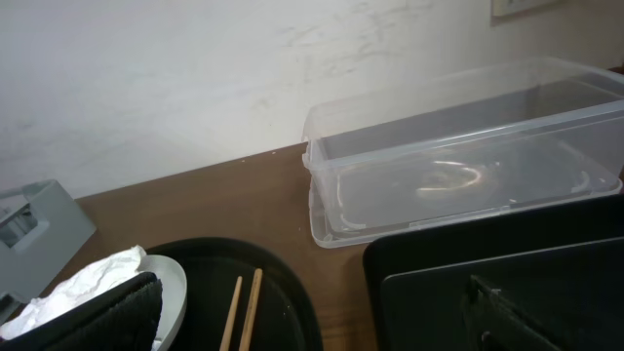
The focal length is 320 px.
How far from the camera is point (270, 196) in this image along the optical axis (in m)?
0.485

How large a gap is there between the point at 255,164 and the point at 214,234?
0.193 m

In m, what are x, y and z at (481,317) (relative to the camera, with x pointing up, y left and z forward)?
(-0.038, -0.046, 0.084)

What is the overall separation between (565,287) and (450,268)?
0.083 meters

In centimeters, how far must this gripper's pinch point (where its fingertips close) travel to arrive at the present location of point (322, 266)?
24.7

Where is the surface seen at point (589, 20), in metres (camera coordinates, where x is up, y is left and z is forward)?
(0.261, -0.477, 0.535)

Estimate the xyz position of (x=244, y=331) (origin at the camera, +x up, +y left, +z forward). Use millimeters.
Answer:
(-138, 57, 277)

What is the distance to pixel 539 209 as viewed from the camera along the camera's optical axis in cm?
27.1

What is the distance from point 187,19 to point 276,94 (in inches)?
7.42

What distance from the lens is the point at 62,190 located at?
505 mm

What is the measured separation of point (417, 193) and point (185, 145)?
18.53 inches

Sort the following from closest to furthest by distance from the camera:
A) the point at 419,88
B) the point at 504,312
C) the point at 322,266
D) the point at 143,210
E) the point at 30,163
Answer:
the point at 504,312
the point at 322,266
the point at 419,88
the point at 143,210
the point at 30,163

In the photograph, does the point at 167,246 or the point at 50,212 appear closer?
the point at 167,246

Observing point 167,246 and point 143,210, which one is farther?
point 143,210

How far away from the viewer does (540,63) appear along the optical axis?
16.71 inches

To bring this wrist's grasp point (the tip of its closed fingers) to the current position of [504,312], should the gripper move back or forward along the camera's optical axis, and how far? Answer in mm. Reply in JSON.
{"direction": "back", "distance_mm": 21}

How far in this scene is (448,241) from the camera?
27.9 centimetres

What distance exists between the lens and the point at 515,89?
0.452 m

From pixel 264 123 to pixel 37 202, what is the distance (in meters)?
0.374

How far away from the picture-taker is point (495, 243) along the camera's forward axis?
279 mm

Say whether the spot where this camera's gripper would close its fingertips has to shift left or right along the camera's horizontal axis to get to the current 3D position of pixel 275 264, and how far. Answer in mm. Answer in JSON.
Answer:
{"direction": "left", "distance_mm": 35}

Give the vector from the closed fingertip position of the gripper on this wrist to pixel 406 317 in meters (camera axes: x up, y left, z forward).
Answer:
(-0.082, -0.079, 0.161)

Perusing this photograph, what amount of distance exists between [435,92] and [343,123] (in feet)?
0.446

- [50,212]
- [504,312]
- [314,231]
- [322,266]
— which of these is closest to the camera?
[504,312]

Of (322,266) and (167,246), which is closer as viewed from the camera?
(322,266)

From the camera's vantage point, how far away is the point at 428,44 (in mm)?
547

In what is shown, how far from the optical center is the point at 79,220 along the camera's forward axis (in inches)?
20.49
